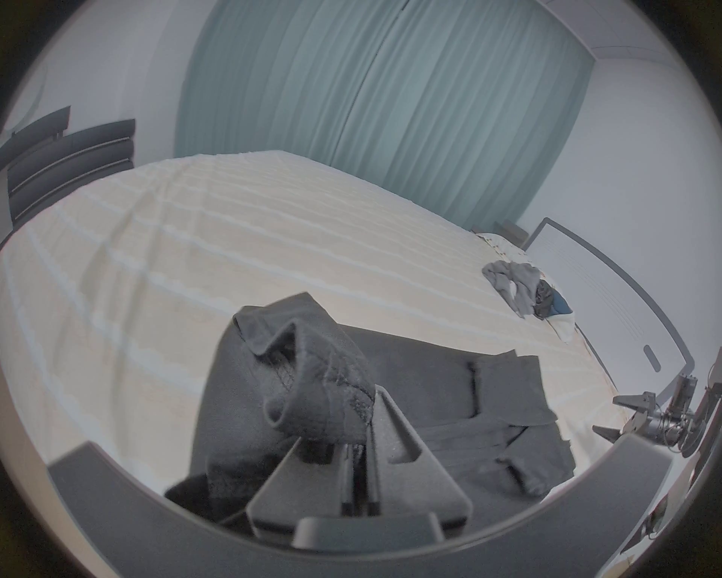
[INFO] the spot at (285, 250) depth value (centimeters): 26.0
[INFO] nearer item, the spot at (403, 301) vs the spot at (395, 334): spot at (395, 334)
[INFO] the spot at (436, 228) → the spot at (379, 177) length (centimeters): 81.2
